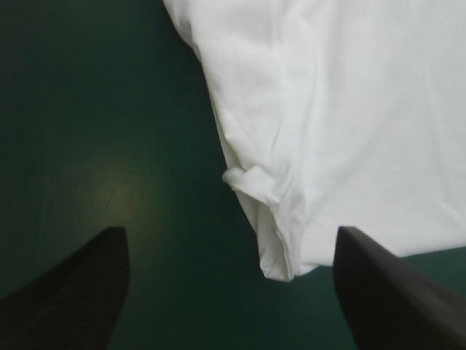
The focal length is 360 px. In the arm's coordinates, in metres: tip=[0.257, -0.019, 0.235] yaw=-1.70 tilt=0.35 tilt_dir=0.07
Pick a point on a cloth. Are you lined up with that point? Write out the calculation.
Cloth: pixel (338, 96)
Where the gripper would land: (247, 195)
Gap right in the image ≈ 0.069 m
Gap up in the image ≈ 0.072 m
Image right, in the arm's axes = (cos(yaw), sin(yaw)) = (cos(-1.70), sin(-1.70)) = (-0.129, -0.992)
Image up, in the arm's axes = (-sin(yaw), cos(yaw)) = (0.992, -0.129)
Move = gap right × image right + gap up × image up = 0.069 × (-0.129, -0.992) + 0.072 × (0.992, -0.129) = (0.063, -0.078) m
Target = tip + move = (0.257, -0.019) + (0.063, -0.078) = (0.320, -0.097) m
Distance to move = √(0.063² + (-0.078)²) = 0.100 m
Lined up (within 0.02 m)? 0.100 ≥ 0.02, so no
